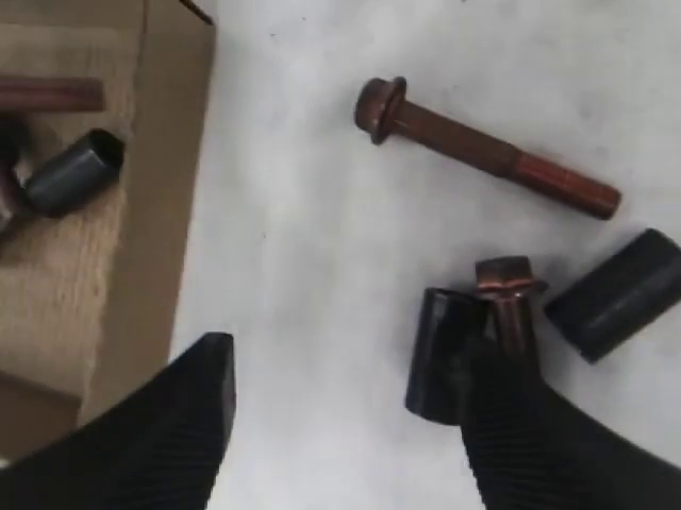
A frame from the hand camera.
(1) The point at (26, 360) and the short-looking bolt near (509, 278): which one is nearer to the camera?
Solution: the short-looking bolt near (509, 278)
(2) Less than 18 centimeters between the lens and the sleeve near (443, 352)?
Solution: yes
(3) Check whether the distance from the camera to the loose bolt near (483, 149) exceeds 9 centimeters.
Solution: yes
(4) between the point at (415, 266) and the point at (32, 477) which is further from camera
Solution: the point at (415, 266)
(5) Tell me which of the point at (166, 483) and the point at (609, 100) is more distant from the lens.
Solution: the point at (609, 100)
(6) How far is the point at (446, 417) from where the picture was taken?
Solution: roughly 14.1 centimeters
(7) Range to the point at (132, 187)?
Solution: roughly 15.3 centimeters
